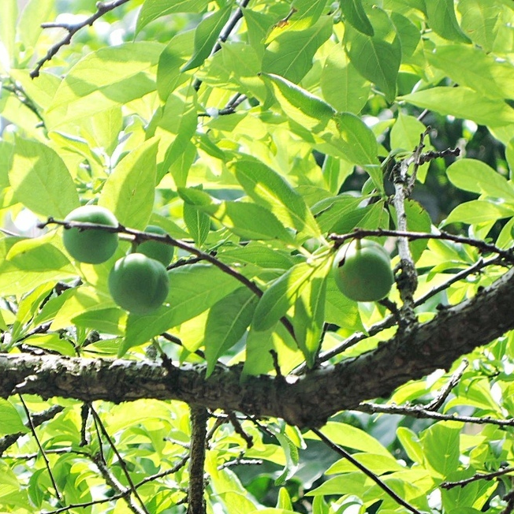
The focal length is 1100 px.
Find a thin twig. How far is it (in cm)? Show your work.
Location: (176, 243)
Opposite edges: (50, 217), (289, 322)
Apparent size = sqrt((289 - 50)^2 + (322 - 217)^2) = 261 px
True size: about 13.6 cm
Distance from the camera = focal length * true size / apparent size = 1100 * 13.6 / 261 = 57.3 cm
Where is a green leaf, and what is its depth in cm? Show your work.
Location: (180, 302)
Opposite edges: (121, 346), (222, 272)
Apparent size = sqrt((222 - 121)^2 + (346 - 272)^2) = 125 px
True size: about 7.0 cm
Distance from the camera = focal length * true size / apparent size = 1100 * 7.0 / 125 = 61.6 cm
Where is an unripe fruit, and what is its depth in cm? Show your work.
Location: (363, 270)
Opposite edges: (344, 246), (384, 296)
Apparent size = sqrt((384 - 344)^2 + (296 - 246)^2) = 64 px
True size: about 3.3 cm
Distance from the camera = focal length * true size / apparent size = 1100 * 3.3 / 64 = 56.7 cm
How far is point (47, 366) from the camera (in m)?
0.699
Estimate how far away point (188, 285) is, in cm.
61.6
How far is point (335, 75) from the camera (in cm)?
70.8
